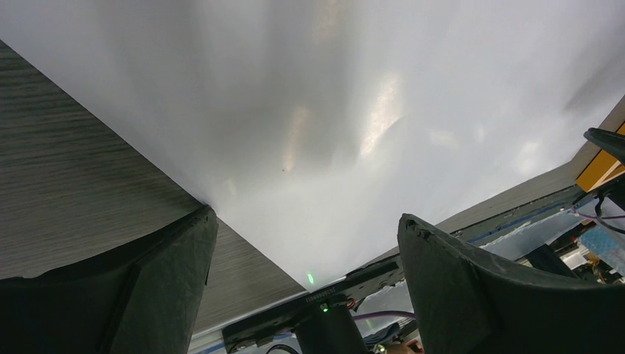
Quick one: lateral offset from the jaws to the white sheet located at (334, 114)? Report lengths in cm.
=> 1.3 to the right
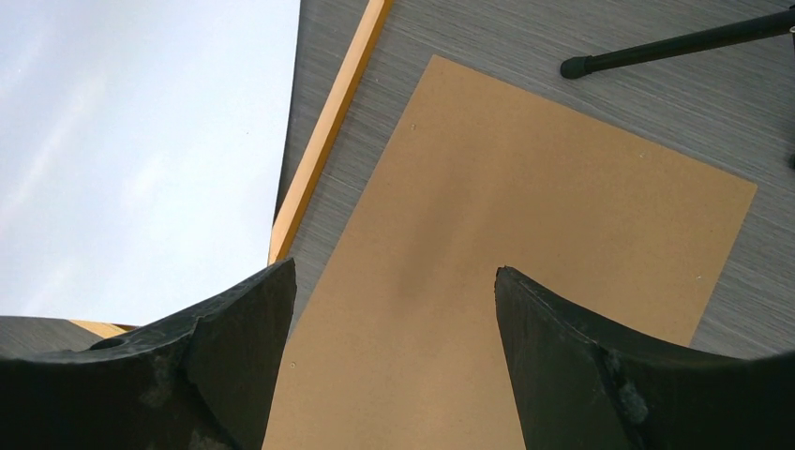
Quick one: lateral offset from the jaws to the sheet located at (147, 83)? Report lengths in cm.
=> 26.4 to the left
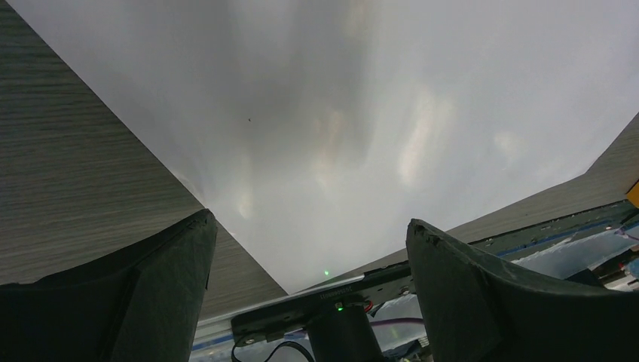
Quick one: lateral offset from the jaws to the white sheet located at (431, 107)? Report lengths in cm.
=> 5.8 to the right
